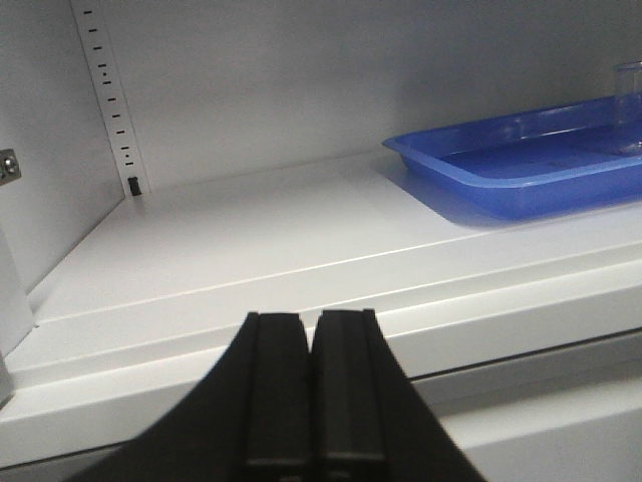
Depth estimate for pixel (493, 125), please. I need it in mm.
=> Somewhere near 543 mm.
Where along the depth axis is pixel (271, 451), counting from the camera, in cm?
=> Its depth is about 7.0 cm.
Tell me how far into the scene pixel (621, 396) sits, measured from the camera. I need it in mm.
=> Around 258 mm.
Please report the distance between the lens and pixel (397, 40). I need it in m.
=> It's about 0.628 m away.
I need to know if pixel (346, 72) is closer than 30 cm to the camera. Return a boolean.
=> false
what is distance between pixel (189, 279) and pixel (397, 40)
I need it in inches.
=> Just about 17.5 in.
